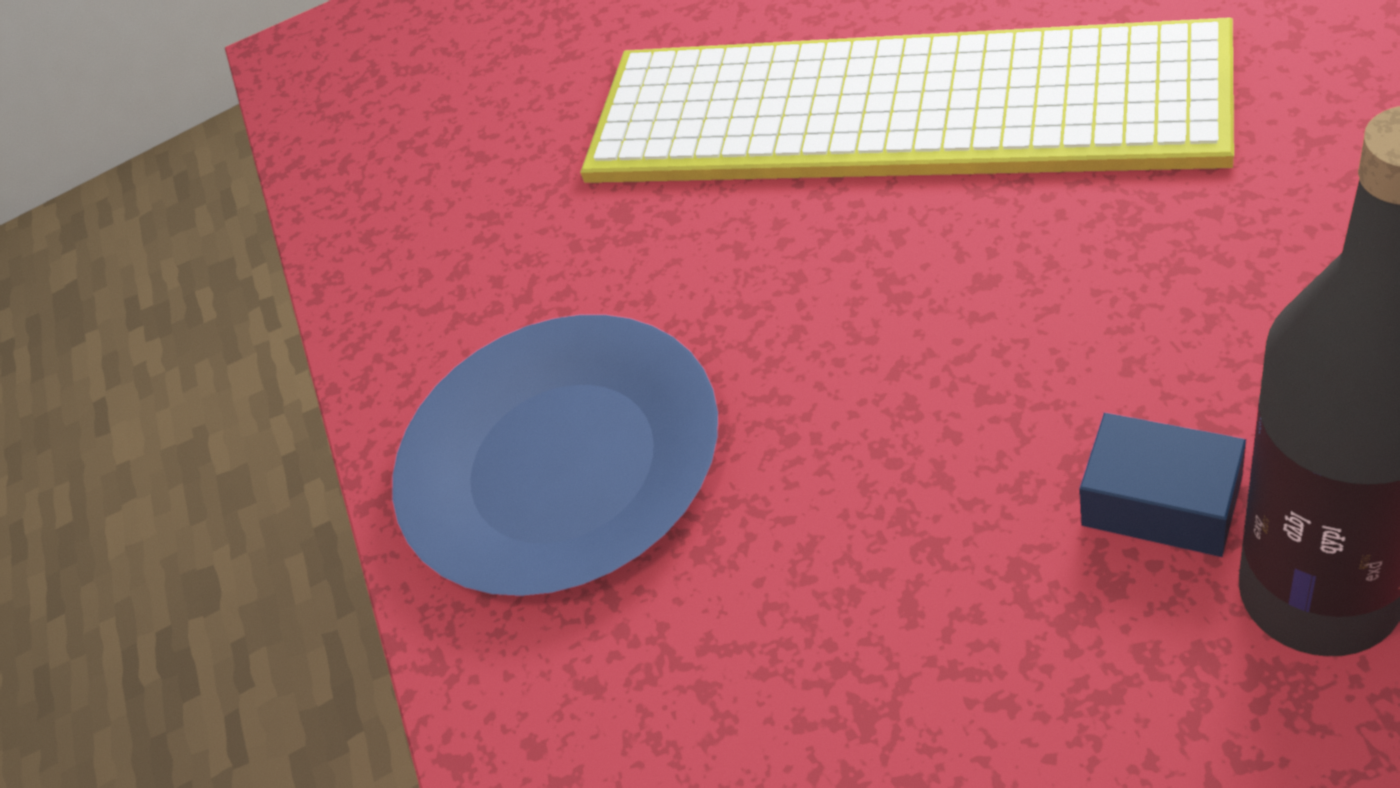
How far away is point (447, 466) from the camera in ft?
2.833

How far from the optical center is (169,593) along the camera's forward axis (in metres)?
2.038

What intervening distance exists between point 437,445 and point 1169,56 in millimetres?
536

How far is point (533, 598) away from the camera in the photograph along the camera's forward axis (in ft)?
2.628

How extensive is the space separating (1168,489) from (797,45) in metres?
0.464

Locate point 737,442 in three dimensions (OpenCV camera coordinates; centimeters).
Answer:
(2.2, 2.9, 83.4)

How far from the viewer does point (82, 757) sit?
74.80 inches

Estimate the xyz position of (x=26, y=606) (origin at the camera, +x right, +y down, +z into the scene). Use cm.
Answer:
(-100.1, 31.6, 208.9)

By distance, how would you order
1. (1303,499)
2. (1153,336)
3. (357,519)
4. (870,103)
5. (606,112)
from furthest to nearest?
(606,112)
(870,103)
(357,519)
(1153,336)
(1303,499)

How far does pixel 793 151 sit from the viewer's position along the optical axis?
3.117 ft

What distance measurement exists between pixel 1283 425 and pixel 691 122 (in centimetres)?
53.3

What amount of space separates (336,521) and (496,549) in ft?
4.262

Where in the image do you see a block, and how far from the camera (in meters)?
(1162, 483), 0.707 meters

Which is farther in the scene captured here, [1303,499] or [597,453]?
[597,453]

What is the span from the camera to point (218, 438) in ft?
7.239

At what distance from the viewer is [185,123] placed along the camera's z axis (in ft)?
8.955

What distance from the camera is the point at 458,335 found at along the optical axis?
37.16 inches

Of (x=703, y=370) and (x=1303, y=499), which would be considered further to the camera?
(x=703, y=370)
